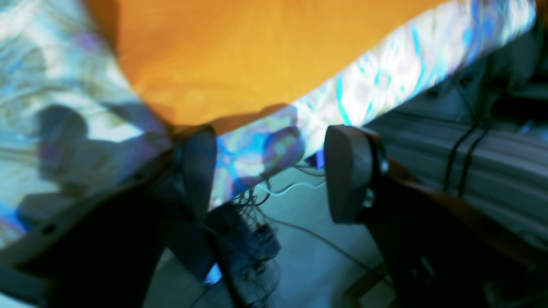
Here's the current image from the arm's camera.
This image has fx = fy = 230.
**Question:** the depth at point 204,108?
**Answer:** about 0.111 m

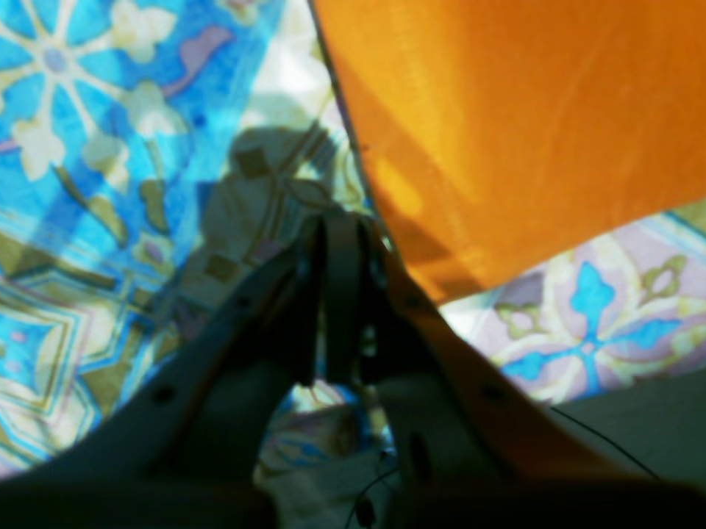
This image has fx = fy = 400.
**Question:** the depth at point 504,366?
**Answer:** about 0.139 m

